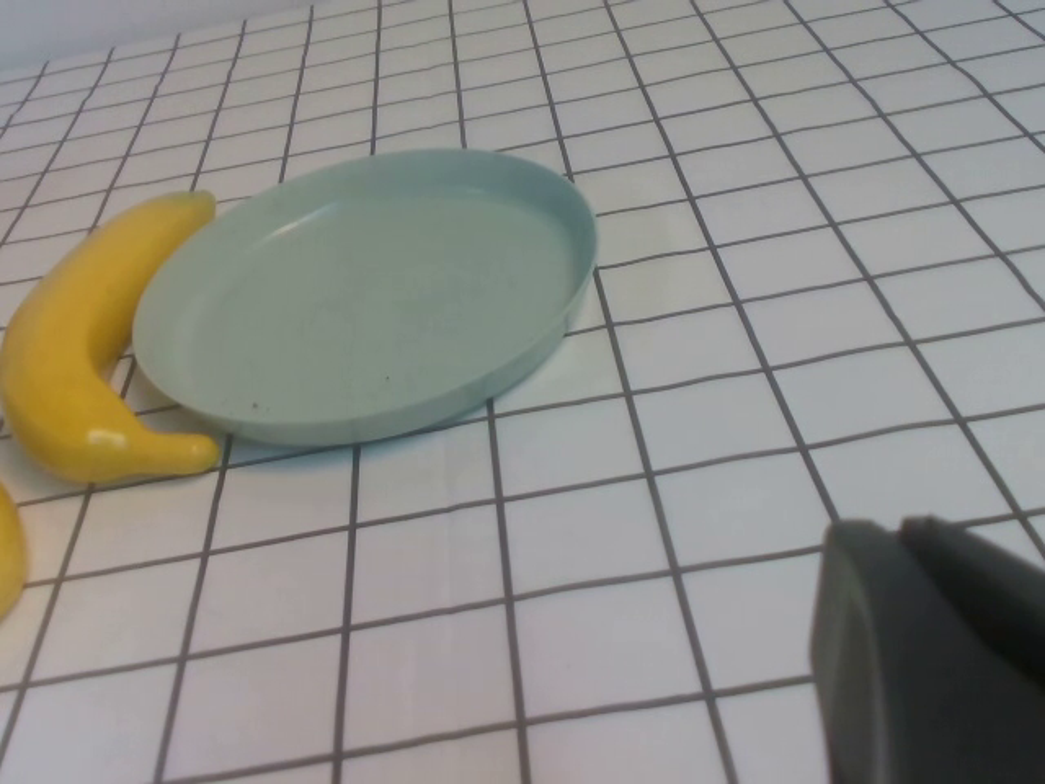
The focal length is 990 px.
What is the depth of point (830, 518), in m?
0.295
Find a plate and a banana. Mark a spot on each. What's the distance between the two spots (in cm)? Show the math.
Plate: pixel (371, 298), depth ≈ 41.9 cm
Banana: pixel (67, 335), depth ≈ 38.3 cm
Gap in the image plane ≈ 11.2 cm
Depth gap = 41.9 - 38.3 = 3.6 cm
Straight-line distance = sqrt(gap in the image plane^2 + depth gap^2) = sqrt(11.2^2 + 3.6^2) = 11.8 cm
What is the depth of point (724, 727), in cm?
25.0
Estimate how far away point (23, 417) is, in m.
0.349
